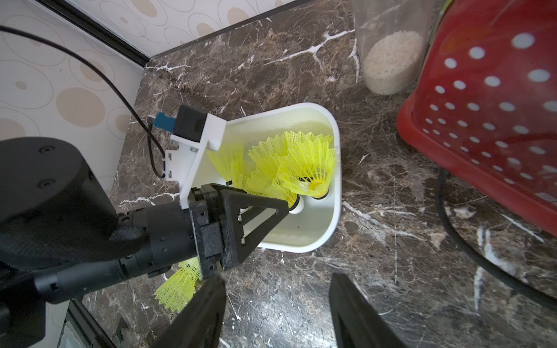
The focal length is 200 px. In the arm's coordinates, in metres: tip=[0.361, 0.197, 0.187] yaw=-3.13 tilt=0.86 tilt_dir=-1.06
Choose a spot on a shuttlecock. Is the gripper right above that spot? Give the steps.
Shuttlecock: pixel (306, 170)
Going straight down, the gripper lands at: (346, 251)
Error right in the picture ≈ -0.032 m
Error up in the picture ≈ 0.090 m
Picture right, in the arm's axes = (cos(yaw), sin(yaw)) = (cos(-3.13), sin(-3.13)) = (-1.000, -0.012)
Picture up, in the arm's axes = (-sin(yaw), cos(yaw)) = (0.012, -1.000)
Move = error right × picture right + error up × picture up = -0.032 × (-1.000, -0.012) + 0.090 × (0.012, -1.000) = (0.033, -0.090) m
Goal = tip + move = (0.361, 0.197) + (0.033, -0.090) = (0.394, 0.107) m
Distance to move = √(0.033² + (-0.090)²) = 0.096 m
Lined up (within 0.02 m)? 0.096 ≥ 0.02, so no
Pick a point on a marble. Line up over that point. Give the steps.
Marble: pixel (285, 61)
Going straight down, the gripper lands at: (346, 251)
Error right in the picture ≈ -0.081 m
Error up in the picture ≈ 0.297 m
Picture right, in the arm's axes = (cos(yaw), sin(yaw)) = (cos(-3.13), sin(-3.13)) = (-1.000, -0.012)
Picture up, in the arm's axes = (-sin(yaw), cos(yaw)) = (0.012, -1.000)
Move = error right × picture right + error up × picture up = -0.081 × (-1.000, -0.012) + 0.297 × (0.012, -1.000) = (0.085, -0.296) m
Goal = tip + move = (0.361, 0.197) + (0.085, -0.296) = (0.446, -0.099) m
Distance to move = √(0.085² + (-0.296)²) = 0.308 m
Lined up before moving (within 0.02 m)? 0.308 ≥ 0.02, so no
